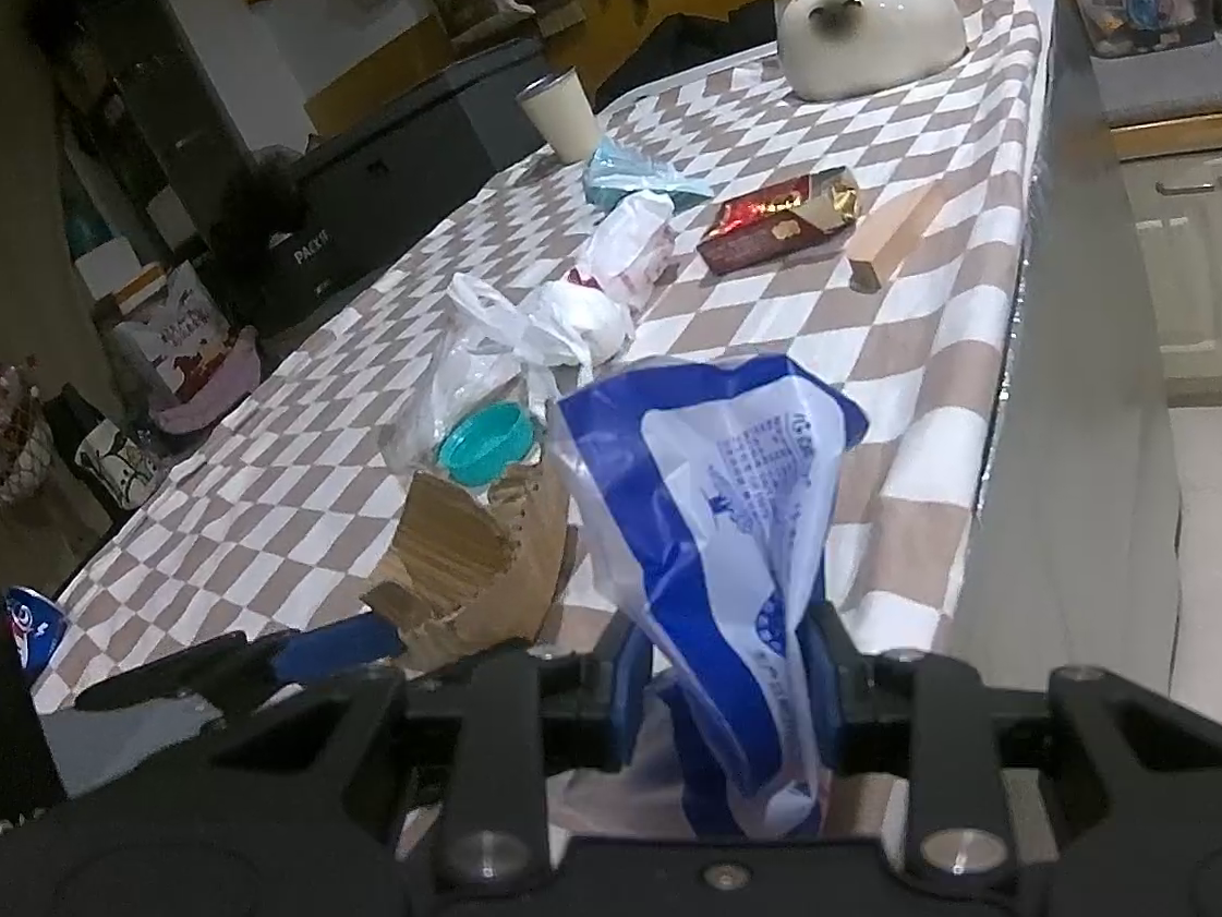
Query: To reach the blue-and-white plastic bag at column 700, row 472, which is stationary, would the torn red snack box at column 784, row 216 move closer to the camera or farther from the camera?
a. closer b. farther
Result: a
Query: To place the blue-and-white plastic bag at column 700, row 472 at the torn red snack box at column 784, row 216, would a person move it down or up in the picture?
a. up b. down
Result: a
